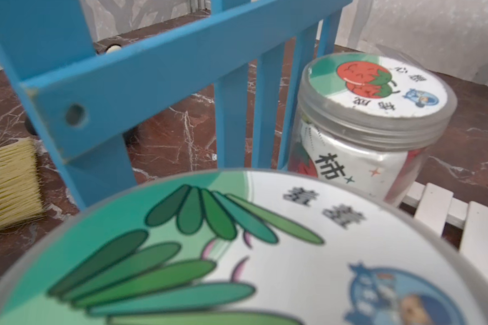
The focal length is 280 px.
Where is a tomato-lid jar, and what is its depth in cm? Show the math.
Position in the image: (376, 108)
Edges: (298, 99), (431, 143)
Size in pixels = sqrt((431 - 298)^2 + (143 - 99)^2) = 140 px
Actual size ≈ 7.2 cm
Distance = focal length * actual size / size in pixels = 280 * 7.2 / 140 = 14.4 cm
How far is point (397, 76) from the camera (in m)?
0.167
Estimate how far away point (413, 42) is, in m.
0.460
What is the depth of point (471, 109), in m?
0.353
